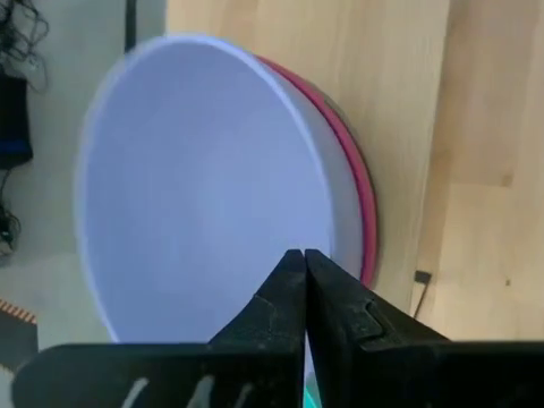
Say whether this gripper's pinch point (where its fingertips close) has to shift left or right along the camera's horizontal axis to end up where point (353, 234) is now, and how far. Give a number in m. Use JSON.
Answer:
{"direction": "right", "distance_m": 0.021}

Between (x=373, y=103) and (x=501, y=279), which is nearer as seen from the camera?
(x=373, y=103)

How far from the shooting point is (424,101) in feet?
0.649

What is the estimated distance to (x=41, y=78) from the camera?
1.929 meters

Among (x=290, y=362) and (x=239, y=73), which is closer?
(x=290, y=362)

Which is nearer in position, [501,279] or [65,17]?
[501,279]

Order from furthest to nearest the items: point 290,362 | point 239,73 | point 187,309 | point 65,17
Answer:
point 65,17, point 187,309, point 239,73, point 290,362

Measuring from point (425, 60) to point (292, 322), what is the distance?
18.1 centimetres

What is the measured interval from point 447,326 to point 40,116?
2.234 m

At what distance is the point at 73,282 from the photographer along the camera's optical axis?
1.986 m

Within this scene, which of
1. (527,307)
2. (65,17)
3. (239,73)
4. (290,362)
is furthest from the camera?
(65,17)

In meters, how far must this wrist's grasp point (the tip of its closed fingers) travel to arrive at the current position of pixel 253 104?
0.102

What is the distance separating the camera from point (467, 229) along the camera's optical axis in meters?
0.324

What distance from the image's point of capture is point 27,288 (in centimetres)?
220.3

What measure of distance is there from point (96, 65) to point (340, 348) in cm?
197.8

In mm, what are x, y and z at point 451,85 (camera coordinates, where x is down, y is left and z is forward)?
(-104, -158, 321)

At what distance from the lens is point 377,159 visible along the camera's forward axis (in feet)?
0.694

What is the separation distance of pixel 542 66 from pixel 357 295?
31.7 cm

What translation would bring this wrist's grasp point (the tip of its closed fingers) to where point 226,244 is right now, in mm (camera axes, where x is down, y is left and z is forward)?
(3, 36, 98)

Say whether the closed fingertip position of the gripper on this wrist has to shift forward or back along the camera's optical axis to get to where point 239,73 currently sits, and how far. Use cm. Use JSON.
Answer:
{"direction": "forward", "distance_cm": 6.1}

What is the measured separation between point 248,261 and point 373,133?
0.102 metres

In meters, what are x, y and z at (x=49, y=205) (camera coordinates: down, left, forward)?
(0.010, 1.230, 2.015)

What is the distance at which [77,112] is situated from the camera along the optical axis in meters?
1.824

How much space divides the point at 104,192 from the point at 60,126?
2025 millimetres

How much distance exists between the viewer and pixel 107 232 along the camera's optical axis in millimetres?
189

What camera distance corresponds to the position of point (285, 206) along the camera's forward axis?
7.63 inches

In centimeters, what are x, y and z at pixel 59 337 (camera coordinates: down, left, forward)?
(77.1, 123.0, 210.1)
